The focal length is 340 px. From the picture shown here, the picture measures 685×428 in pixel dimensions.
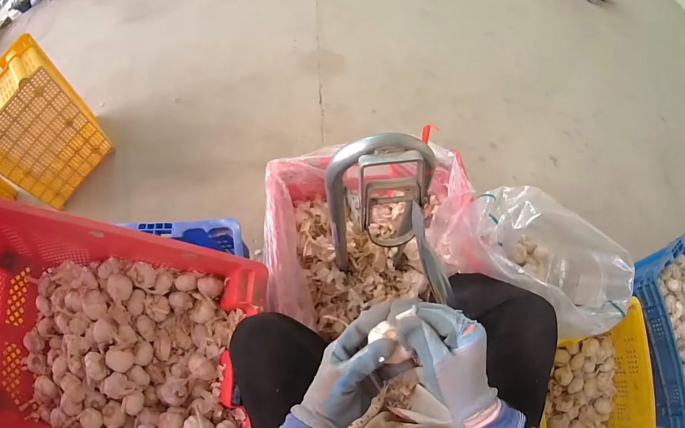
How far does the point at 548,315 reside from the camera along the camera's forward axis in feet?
1.334

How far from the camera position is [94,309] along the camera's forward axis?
1.572ft

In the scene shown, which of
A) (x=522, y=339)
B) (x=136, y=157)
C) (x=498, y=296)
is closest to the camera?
(x=522, y=339)

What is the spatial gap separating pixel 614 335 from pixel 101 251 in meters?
1.197

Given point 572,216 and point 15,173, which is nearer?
point 572,216

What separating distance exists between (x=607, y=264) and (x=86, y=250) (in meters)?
0.984

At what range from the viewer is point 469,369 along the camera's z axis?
299mm

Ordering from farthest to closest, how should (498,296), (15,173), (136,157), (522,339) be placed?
(136,157) > (15,173) > (498,296) > (522,339)

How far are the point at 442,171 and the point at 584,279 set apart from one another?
39.2 cm

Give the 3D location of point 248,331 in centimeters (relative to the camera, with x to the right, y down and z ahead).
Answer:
(-12.7, 16.0, 43.5)

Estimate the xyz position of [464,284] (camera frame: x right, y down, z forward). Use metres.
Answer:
(0.246, 0.138, 0.646)

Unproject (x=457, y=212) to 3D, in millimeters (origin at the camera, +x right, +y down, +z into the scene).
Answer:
(237, -6, 675)

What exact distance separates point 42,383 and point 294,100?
1.095 m

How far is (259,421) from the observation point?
1.301 feet

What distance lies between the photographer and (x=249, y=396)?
40.5 cm

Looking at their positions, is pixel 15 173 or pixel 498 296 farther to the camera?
pixel 15 173

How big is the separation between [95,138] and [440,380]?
120.4 cm

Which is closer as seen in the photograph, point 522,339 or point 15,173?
point 522,339

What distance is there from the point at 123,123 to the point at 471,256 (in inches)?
49.64

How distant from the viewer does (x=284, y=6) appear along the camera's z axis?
4.426ft

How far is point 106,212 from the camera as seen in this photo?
3.089 ft

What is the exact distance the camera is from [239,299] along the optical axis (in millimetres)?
548

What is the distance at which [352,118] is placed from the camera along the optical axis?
110.6 cm
